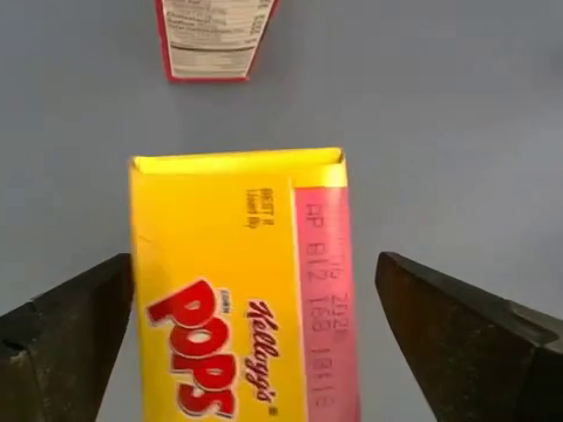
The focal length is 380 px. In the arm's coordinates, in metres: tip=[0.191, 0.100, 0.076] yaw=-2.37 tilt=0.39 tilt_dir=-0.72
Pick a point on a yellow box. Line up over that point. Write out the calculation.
Yellow box: pixel (237, 292)
Where the gripper would land: (263, 276)
Error right in the picture ≈ -0.006 m
Error up in the picture ≈ 0.002 m
Picture right, in the arm's axes = (cos(yaw), sin(yaw)) = (cos(-2.37), sin(-2.37)) = (-0.717, -0.697)
Picture up, in the arm's axes = (-sin(yaw), cos(yaw)) = (0.697, -0.717)
Move = error right × picture right + error up × picture up = -0.006 × (-0.717, -0.697) + 0.002 × (0.697, -0.717) = (0.006, 0.003) m
Target = tip + move = (0.191, 0.100) + (0.006, 0.003) = (0.197, 0.103) m
Length of the move = √(0.006² + 0.003²) = 0.007 m
Lined up already (within 0.02 m)? 0.007 < 0.02, so yes
